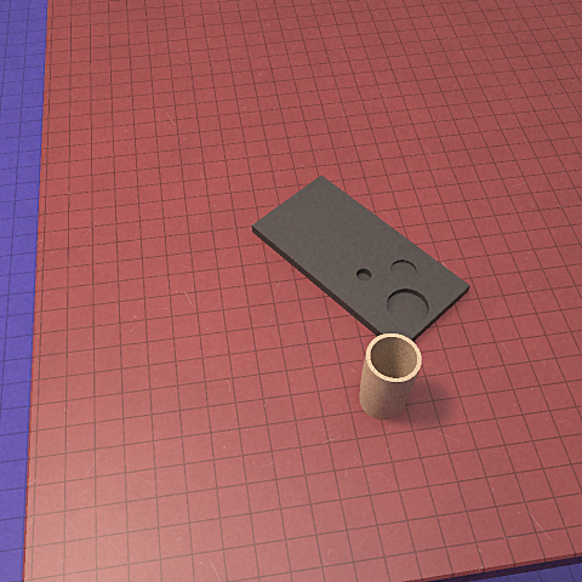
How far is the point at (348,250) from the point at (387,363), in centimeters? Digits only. 12
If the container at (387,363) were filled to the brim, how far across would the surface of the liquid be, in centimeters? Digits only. 3
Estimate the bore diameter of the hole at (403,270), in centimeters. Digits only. 2
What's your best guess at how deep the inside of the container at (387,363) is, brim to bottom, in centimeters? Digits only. 6
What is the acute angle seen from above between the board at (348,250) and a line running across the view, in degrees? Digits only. 46
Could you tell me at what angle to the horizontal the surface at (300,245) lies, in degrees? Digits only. 0
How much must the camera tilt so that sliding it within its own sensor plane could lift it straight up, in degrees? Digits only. 56
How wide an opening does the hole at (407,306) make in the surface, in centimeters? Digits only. 3
